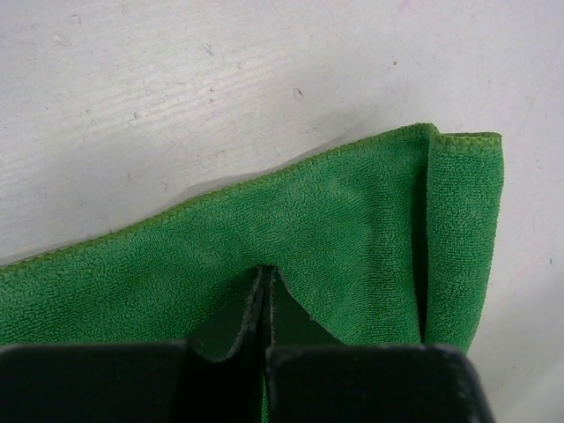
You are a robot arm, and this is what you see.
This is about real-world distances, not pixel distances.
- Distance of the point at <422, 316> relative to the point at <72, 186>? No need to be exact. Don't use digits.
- seventeen centimetres
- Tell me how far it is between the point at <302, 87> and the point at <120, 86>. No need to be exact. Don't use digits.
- seven centimetres
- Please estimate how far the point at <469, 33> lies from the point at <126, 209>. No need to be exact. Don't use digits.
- twenty centimetres
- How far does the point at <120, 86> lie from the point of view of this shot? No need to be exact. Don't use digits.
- thirteen centimetres
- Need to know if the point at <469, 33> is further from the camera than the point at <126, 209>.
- yes
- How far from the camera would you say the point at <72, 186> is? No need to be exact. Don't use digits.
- twelve centimetres
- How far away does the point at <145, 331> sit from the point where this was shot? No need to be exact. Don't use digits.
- thirteen centimetres
